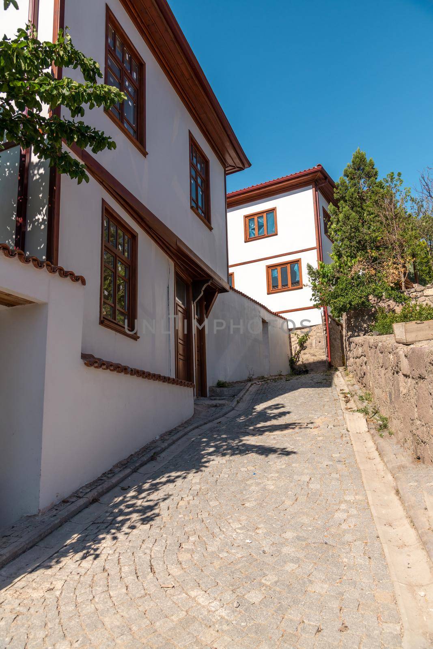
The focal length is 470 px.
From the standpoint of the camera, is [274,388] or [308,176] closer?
[274,388]

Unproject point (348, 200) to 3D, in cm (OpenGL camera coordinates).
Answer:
(450, 423, -1602)

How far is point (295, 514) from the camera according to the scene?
425cm

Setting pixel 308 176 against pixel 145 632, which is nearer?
pixel 145 632

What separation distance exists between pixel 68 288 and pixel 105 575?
2.90 meters

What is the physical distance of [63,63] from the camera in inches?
179

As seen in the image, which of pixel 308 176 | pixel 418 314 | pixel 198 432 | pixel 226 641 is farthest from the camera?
pixel 308 176

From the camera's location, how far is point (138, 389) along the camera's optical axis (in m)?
6.82

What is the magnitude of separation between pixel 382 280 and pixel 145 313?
24.1ft

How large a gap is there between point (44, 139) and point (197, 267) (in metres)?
5.55

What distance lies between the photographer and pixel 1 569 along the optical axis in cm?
359

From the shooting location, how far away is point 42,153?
191 inches

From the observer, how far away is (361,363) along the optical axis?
9898 millimetres

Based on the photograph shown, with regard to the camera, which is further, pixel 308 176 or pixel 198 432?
pixel 308 176

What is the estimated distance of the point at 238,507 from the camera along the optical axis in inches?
179

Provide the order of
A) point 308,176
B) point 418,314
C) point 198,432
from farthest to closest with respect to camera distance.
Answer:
point 308,176 > point 418,314 > point 198,432

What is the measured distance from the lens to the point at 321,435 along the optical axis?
689 centimetres

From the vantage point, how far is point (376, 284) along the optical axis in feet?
41.6

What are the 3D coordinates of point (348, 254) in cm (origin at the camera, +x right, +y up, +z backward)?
(411, 217, -1462)

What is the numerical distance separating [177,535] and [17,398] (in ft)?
6.77

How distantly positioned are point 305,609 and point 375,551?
906 millimetres

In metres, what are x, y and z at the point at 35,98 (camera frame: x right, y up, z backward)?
(-1.66, 2.07, -4.31)

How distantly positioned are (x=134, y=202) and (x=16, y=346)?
3724 millimetres
